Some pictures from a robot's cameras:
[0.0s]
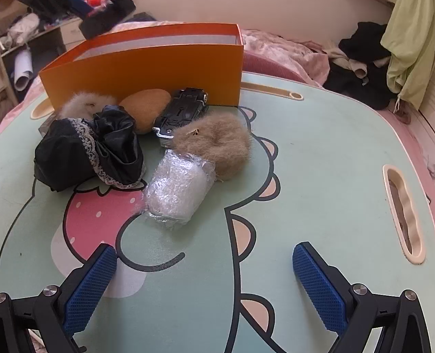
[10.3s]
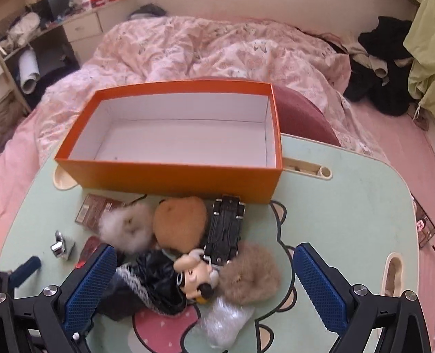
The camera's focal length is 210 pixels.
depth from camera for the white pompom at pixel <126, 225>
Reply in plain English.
Measured from the camera, the white pompom at pixel <126, 225> is 175 mm away.
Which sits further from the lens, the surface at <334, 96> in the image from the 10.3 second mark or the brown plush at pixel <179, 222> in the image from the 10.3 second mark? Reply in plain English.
Of the brown plush at pixel <179, 222> in the image from the 10.3 second mark and the surface at <334, 96> in the image from the 10.3 second mark, the one sitting further away is the surface at <334, 96> in the image from the 10.3 second mark.
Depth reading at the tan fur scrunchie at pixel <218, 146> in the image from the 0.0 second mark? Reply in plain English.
The tan fur scrunchie at pixel <218, 146> in the image from the 0.0 second mark has a depth from the camera of 134 mm.
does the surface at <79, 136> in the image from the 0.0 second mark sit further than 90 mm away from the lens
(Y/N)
Y
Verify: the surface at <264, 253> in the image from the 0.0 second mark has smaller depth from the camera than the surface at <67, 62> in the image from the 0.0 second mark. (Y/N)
Y
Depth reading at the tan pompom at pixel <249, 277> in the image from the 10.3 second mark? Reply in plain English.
From where the picture was taken, the tan pompom at pixel <249, 277> in the image from the 10.3 second mark is about 155 mm away.
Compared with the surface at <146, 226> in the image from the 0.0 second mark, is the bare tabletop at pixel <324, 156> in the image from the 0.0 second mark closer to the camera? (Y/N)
N
